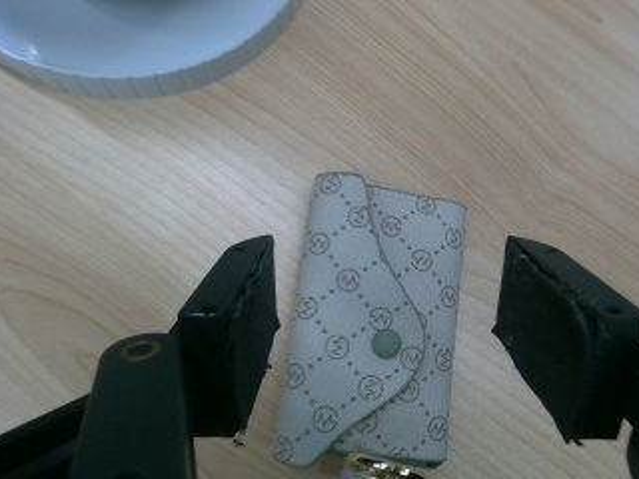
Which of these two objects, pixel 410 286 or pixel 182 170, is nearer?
pixel 410 286

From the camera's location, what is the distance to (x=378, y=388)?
14.9 cm

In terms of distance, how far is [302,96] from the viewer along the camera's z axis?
198mm

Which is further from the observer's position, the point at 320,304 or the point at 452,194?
the point at 452,194

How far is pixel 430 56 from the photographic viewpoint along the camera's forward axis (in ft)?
0.682

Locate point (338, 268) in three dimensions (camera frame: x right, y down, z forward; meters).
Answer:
(0.007, 0.011, 0.160)

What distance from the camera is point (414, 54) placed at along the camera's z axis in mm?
207

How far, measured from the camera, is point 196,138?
190mm

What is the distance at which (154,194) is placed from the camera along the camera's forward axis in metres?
0.183

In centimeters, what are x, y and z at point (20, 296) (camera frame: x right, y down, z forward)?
(-11.2, 2.2, 17.2)

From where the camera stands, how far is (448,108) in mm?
203

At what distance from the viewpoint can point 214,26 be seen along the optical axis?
18.6 centimetres

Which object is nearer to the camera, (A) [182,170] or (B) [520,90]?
(A) [182,170]

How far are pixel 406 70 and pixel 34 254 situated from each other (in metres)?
0.177

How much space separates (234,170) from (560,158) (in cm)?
15.4

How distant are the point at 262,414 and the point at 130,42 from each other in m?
0.158

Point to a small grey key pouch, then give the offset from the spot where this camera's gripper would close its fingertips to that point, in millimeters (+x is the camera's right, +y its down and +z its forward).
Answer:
[368, 330], offset (1, 26, 43)

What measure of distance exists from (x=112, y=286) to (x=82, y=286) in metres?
0.011
